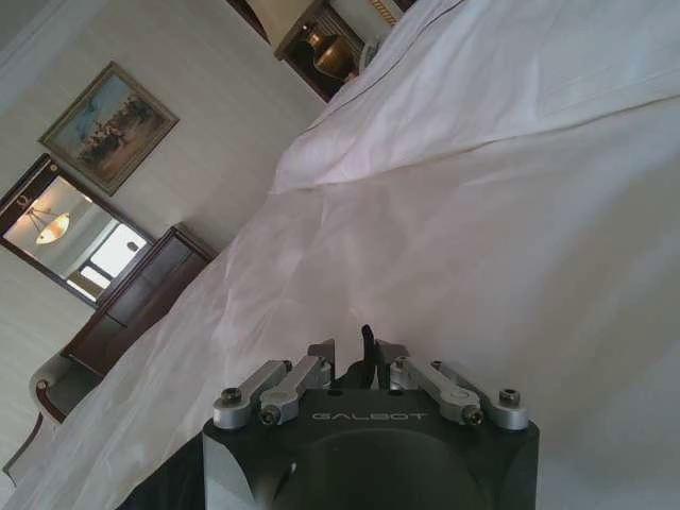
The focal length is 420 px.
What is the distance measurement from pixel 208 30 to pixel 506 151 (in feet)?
11.299

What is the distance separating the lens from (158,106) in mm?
3086

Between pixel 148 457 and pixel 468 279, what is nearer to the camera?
pixel 468 279

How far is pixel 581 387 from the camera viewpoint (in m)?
0.129

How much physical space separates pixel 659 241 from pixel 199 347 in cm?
56.3

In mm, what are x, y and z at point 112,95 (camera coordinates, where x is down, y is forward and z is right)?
(-1181, 2998, -1619)

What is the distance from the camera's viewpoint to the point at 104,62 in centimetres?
296.4

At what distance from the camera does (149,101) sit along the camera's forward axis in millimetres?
3065

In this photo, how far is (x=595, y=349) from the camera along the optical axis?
0.133 m

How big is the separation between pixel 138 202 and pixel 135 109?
67.7cm

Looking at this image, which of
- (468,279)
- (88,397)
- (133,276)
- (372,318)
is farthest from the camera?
(133,276)

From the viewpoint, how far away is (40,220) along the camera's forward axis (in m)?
2.955

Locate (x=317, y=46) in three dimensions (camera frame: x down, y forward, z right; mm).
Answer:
(-1080, 2116, -93)

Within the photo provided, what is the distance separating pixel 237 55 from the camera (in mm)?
3179

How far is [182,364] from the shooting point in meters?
0.590

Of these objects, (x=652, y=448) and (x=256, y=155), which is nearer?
(x=652, y=448)

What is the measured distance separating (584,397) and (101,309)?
3099mm

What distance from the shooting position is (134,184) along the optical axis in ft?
10.229

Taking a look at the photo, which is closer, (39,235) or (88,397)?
(88,397)

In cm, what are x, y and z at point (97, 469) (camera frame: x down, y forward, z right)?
(27.6, 53.8, -31.1)

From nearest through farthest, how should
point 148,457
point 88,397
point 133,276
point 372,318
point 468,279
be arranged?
1. point 468,279
2. point 372,318
3. point 148,457
4. point 88,397
5. point 133,276

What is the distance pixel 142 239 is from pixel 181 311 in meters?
2.392

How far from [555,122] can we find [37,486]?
123.5 centimetres
